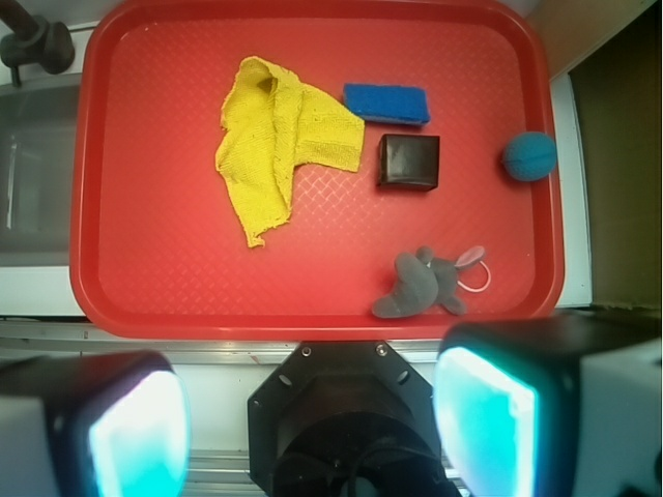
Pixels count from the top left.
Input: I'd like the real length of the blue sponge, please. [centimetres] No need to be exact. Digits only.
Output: 7
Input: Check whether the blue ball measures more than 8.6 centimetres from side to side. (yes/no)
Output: No.
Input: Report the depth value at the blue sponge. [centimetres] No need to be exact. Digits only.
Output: 28
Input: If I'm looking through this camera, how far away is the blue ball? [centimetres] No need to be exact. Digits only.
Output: 26
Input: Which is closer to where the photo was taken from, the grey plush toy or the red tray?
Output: grey plush toy
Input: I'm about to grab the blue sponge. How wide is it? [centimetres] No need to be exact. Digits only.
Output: 3
